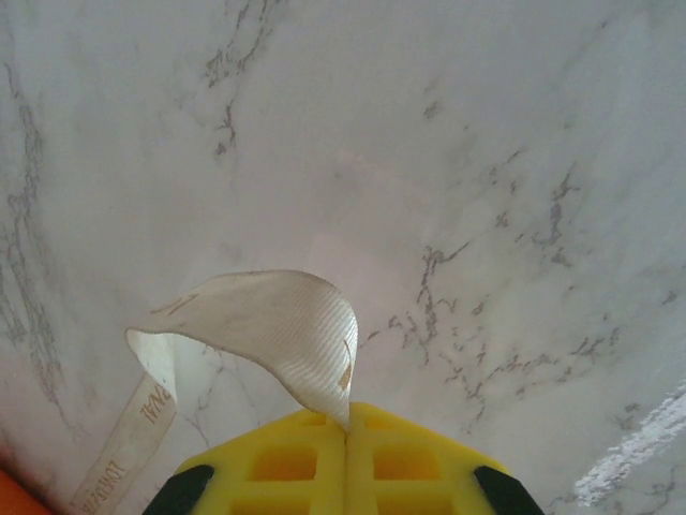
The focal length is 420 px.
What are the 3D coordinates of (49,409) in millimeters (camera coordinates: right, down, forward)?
(-162, 82, 231)

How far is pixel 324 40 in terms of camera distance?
0.327 ft

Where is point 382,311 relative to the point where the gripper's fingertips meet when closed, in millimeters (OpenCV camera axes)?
(11, -22, 28)

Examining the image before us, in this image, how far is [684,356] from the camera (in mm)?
94

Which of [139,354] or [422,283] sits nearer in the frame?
[422,283]

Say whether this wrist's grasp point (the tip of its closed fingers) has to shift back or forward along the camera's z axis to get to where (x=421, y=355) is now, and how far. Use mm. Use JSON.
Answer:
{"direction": "forward", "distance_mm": 28}

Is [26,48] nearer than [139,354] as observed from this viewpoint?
Yes

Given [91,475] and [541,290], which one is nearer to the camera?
[541,290]

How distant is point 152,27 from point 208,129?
0.03 m

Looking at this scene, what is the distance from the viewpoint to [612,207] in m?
0.09

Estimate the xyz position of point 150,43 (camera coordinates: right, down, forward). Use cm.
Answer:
(-5.5, -6.2, 11.9)

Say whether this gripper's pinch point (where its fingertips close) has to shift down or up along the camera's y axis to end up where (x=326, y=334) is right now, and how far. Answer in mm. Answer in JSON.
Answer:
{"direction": "up", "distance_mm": 20}

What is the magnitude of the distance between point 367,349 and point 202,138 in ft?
0.26

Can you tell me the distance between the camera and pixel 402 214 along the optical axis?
108mm

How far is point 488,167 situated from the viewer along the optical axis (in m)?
0.10

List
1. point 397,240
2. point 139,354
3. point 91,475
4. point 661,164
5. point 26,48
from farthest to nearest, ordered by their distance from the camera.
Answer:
point 91,475 > point 139,354 > point 26,48 > point 397,240 > point 661,164

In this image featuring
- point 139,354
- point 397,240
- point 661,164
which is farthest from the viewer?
point 139,354

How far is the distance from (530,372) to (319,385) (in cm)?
5.9

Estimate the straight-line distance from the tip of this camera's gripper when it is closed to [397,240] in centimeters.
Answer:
4.7

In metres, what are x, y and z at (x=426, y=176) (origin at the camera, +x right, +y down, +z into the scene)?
(0.020, -0.020, 0.102)

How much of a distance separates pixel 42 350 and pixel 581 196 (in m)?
0.24

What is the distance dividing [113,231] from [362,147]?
104 millimetres

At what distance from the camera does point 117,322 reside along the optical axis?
0.17 metres

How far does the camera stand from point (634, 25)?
0.08 meters

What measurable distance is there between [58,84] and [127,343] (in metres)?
0.10

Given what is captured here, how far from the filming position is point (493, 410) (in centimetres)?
11.8

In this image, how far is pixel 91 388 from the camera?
205mm
